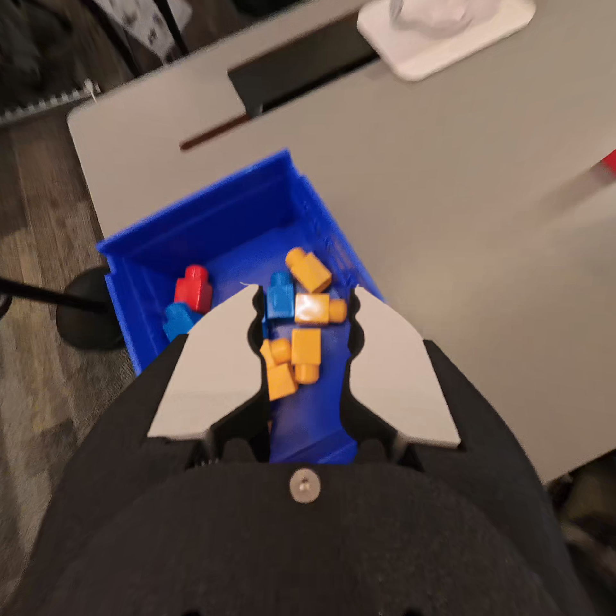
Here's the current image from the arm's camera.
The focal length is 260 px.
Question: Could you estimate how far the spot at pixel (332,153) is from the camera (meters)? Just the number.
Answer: 0.369

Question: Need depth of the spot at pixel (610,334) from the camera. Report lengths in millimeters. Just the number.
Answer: 287

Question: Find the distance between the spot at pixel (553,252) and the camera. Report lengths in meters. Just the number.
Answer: 0.312

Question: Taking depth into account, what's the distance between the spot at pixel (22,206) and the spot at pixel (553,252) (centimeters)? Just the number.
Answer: 209.5

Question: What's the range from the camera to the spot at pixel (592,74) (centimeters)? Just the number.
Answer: 35.8

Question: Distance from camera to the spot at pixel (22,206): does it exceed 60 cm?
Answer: Yes.

